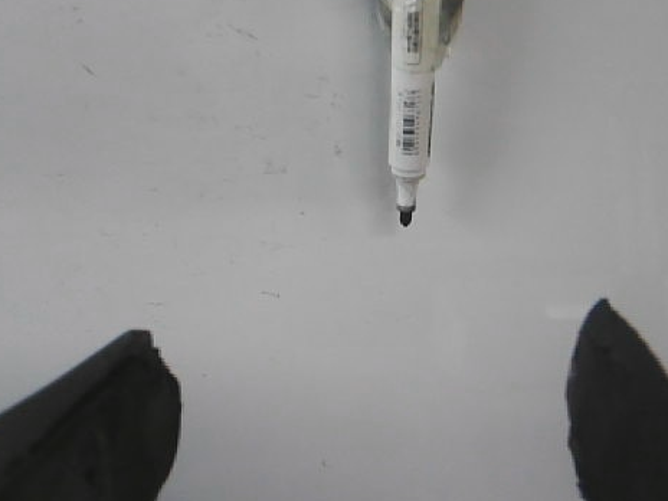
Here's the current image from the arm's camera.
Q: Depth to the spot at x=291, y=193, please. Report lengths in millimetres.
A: Approximately 273 millimeters
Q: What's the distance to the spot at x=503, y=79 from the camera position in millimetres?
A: Approximately 250 millimeters
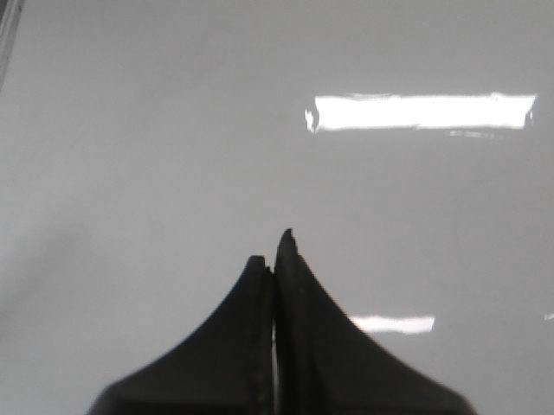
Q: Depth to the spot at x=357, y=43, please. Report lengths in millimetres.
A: Approximately 522 millimeters
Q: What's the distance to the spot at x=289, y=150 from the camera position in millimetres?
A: Approximately 486 millimeters
